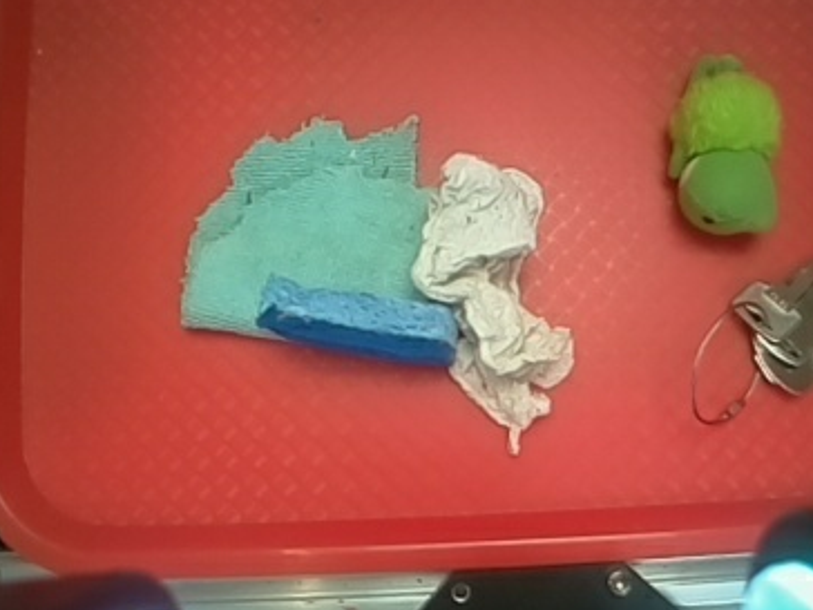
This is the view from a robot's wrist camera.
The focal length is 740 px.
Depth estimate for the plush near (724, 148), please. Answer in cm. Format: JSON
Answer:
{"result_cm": 27.3}
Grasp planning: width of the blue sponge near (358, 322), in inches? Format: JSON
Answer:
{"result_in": 0.9}
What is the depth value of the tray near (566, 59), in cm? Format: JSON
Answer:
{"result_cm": 30.7}
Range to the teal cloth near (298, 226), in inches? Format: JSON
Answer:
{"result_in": 11.6}
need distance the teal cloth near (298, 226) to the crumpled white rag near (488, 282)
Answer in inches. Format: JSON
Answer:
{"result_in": 3.2}
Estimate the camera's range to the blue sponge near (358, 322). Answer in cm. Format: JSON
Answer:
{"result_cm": 26.4}
